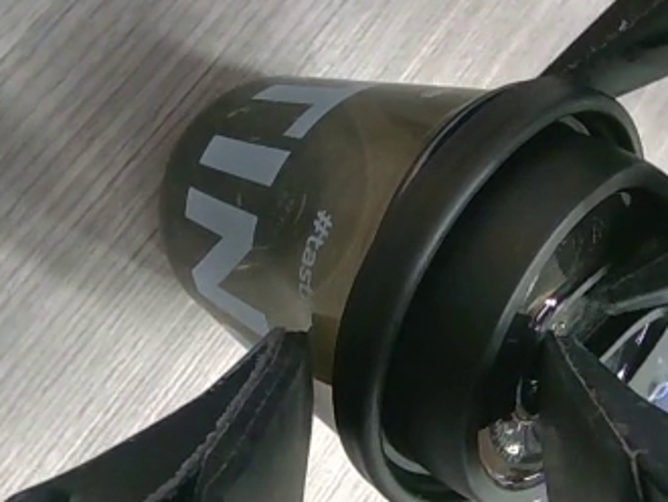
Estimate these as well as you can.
What's the camera depth reading for the point at (369, 280)? Round it.
12 cm
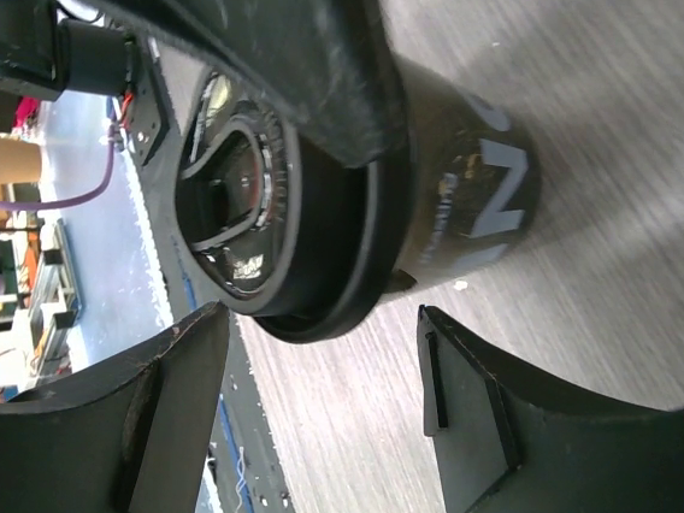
What's the camera depth reading for the point at (376, 231)? Round it.
9 cm
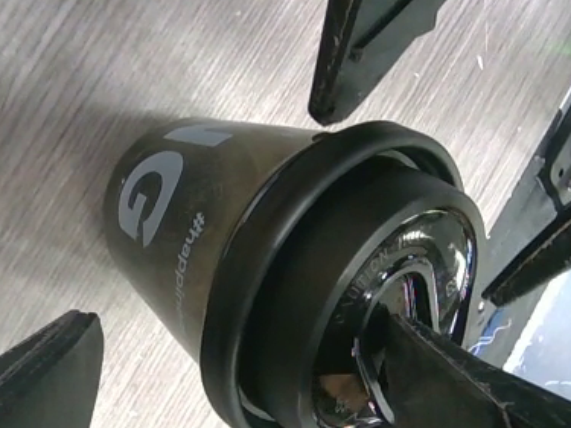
What's the camera depth reading for the point at (177, 19)? Round it.
21 cm
